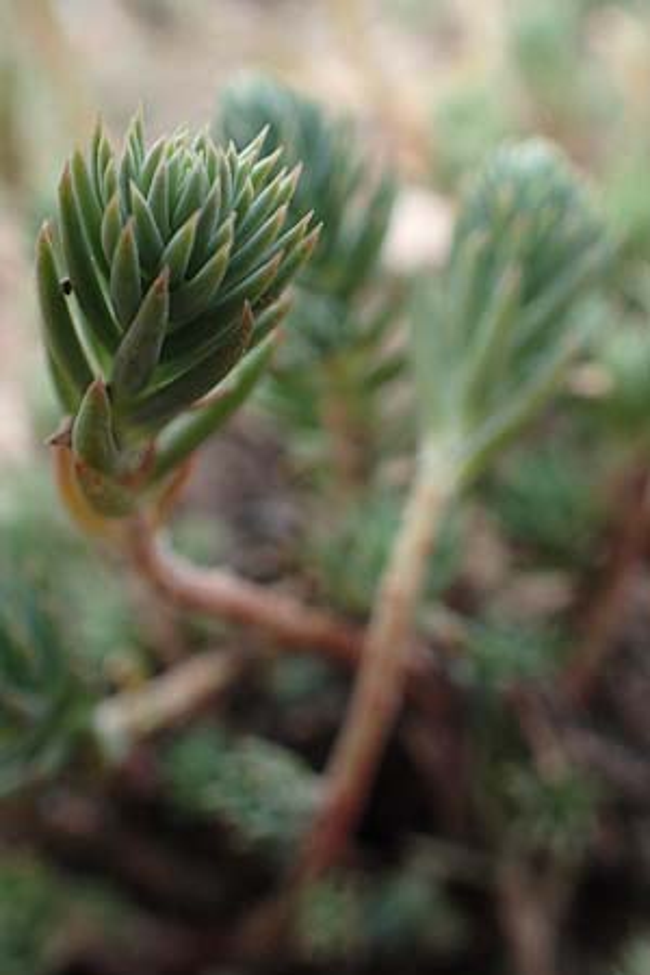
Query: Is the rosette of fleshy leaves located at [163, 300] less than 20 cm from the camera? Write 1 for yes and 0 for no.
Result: 1
